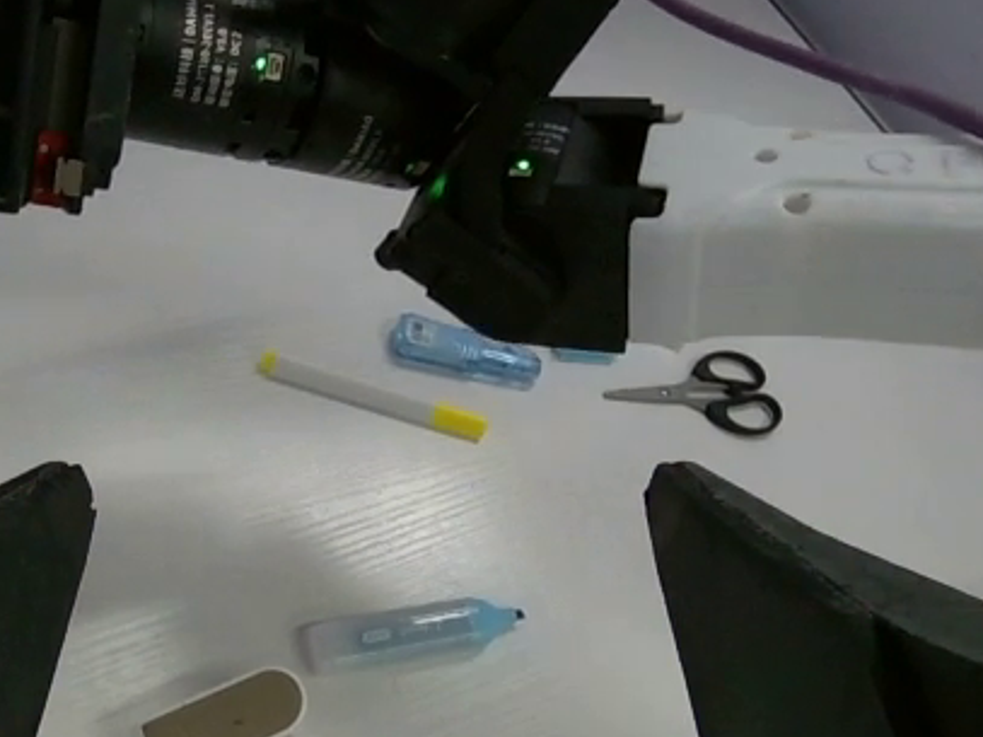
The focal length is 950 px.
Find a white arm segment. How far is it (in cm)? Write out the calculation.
Pixel: (795, 230)
Opposite edges: (897, 339), (908, 137)
Size in pixels = sqrt((908 - 897)^2 + (339 - 137)^2) = 202 px
Actual size: about 6.0 cm
Distance = focal length * actual size / size in pixels = 950 * 6.0 / 202 = 28.2 cm
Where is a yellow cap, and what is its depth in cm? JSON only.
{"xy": [452, 421], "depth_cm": 49.2}
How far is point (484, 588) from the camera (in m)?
0.45
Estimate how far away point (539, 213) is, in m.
0.28
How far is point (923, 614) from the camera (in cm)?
8.3
